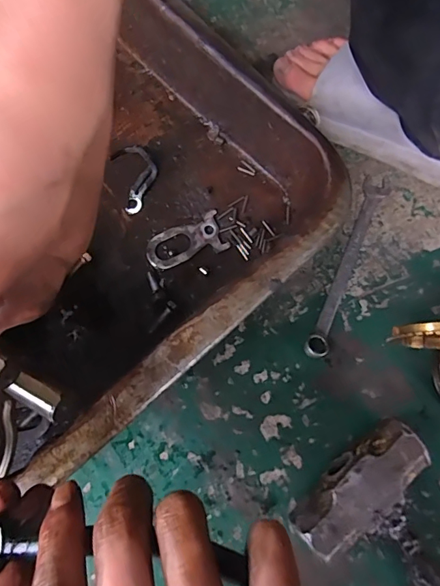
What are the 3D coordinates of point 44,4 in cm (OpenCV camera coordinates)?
(-4.4, -7.2, 10.1)

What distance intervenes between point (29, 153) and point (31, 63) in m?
0.022

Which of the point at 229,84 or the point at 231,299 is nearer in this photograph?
the point at 231,299

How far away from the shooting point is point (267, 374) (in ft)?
1.331

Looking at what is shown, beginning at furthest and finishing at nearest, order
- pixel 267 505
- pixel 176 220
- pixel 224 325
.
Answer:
pixel 176 220 → pixel 267 505 → pixel 224 325

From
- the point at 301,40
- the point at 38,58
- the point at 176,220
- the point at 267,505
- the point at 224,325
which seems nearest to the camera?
the point at 38,58

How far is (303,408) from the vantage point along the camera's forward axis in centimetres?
40.0

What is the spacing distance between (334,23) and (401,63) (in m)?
0.244

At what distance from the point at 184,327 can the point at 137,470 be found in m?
0.147

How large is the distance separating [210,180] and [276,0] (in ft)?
0.943

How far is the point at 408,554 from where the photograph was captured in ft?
1.154

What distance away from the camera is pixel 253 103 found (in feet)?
1.175

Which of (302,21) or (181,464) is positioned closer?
(181,464)

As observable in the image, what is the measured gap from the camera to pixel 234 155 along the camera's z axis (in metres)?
0.434

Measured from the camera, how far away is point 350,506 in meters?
0.342

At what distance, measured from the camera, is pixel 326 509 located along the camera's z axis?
343 mm

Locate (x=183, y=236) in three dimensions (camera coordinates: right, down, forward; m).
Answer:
(-0.035, -0.056, 0.414)

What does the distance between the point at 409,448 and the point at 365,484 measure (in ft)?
0.139

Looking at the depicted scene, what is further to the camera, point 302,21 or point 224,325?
point 302,21

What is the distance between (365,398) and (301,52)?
355mm

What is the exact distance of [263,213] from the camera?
419 millimetres

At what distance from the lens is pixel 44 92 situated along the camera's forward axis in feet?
0.350

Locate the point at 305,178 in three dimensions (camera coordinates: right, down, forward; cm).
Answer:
(7.2, -10.1, 38.2)
